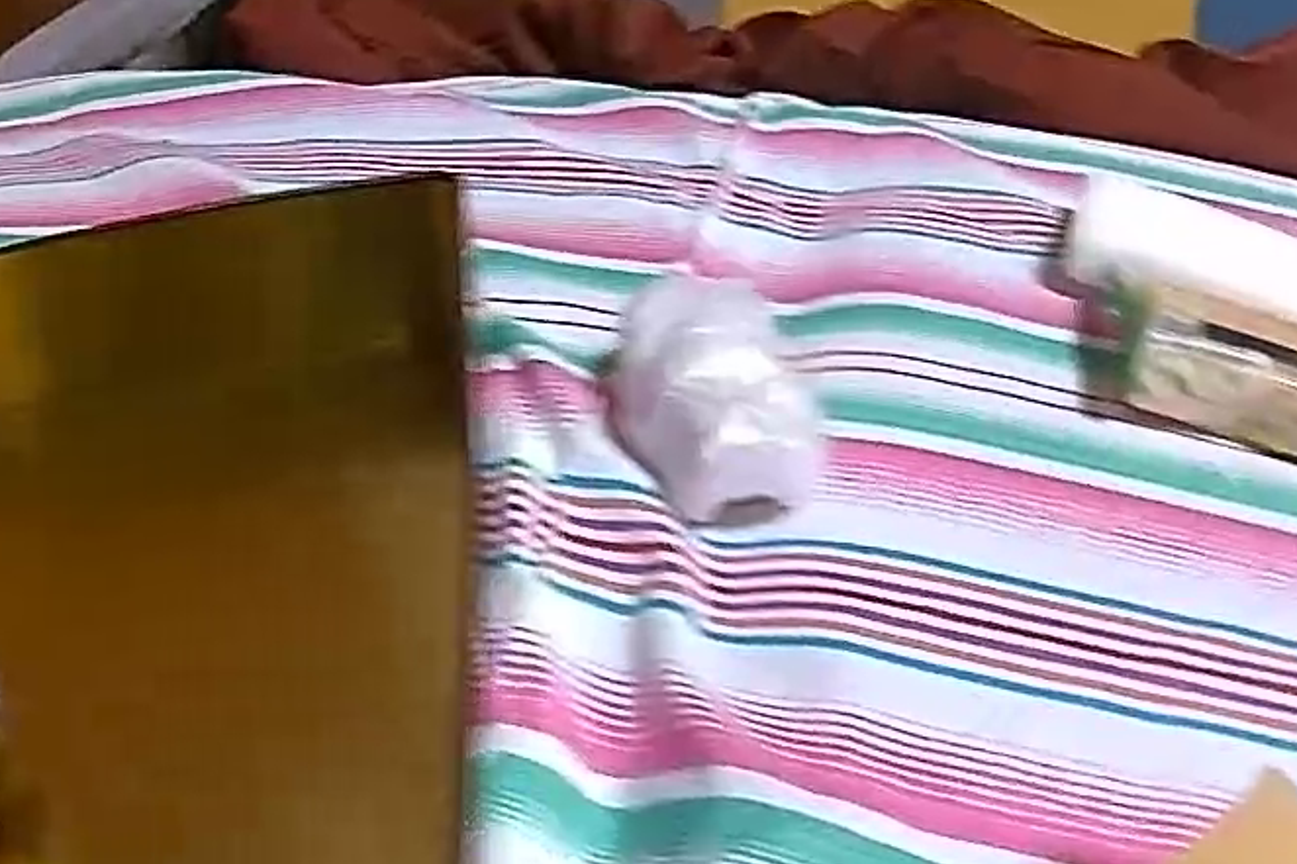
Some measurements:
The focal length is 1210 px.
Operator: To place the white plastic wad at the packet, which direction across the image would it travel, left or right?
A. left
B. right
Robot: B
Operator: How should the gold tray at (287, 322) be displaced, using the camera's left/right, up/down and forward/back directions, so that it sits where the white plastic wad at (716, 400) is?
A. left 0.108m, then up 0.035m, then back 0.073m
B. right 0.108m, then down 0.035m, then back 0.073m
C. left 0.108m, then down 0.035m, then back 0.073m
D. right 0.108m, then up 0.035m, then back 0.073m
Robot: B
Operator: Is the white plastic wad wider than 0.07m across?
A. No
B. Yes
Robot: A
